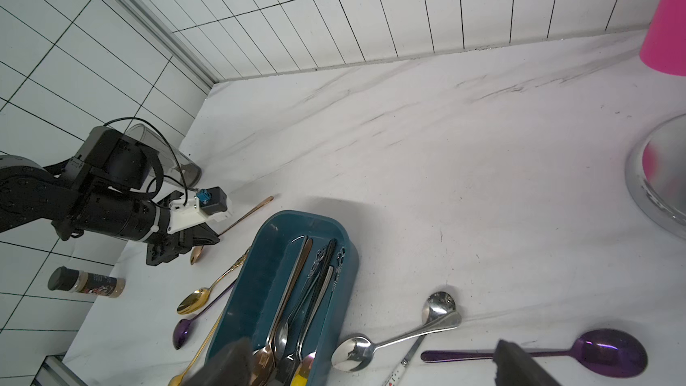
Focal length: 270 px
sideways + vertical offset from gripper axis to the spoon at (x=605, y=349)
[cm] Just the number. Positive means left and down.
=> -21.8, 14.0
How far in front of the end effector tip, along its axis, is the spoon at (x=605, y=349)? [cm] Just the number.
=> 10.9
